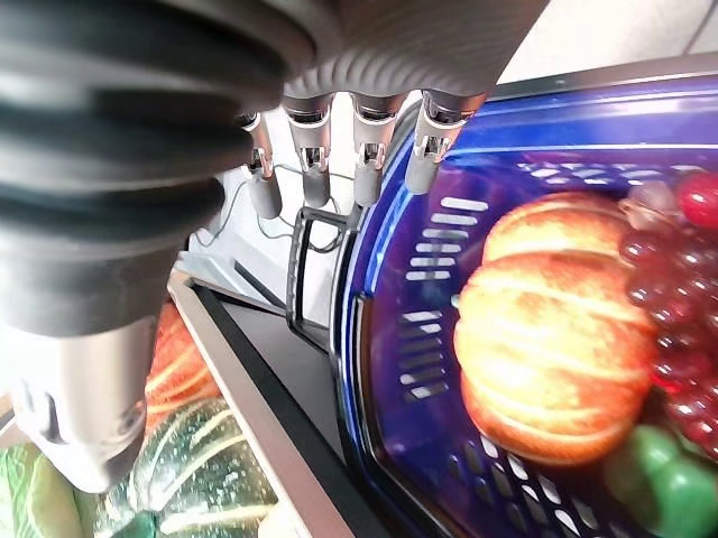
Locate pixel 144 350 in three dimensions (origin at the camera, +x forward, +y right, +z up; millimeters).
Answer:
(60, -33, -11)

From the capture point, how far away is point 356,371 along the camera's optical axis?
331 millimetres

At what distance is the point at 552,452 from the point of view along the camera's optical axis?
0.247m

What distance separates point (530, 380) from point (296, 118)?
20.9cm

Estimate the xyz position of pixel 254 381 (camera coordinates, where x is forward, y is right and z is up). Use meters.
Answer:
(0.351, -0.087, -0.095)

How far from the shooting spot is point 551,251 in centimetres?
24.0

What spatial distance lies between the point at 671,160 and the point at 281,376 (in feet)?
1.177

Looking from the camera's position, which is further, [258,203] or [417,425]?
[417,425]

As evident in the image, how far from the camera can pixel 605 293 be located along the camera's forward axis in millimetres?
209

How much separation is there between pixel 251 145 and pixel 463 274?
0.332 meters

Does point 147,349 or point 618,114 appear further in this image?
point 618,114

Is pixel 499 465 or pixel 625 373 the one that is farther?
pixel 499 465

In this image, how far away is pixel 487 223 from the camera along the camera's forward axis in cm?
33.3

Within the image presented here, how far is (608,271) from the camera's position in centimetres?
21.3

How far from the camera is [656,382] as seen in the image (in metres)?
0.218

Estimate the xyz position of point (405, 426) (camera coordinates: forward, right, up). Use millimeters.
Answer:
(338, 61, -134)

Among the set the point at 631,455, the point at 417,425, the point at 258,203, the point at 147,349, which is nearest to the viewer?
the point at 147,349

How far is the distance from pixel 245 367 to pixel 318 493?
158mm

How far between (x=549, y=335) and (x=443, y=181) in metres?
0.144

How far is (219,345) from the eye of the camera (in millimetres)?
383

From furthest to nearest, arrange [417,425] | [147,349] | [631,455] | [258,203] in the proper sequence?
[417,425] > [631,455] > [258,203] > [147,349]

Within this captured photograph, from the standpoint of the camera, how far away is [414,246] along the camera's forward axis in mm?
328

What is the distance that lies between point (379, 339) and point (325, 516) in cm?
15.6
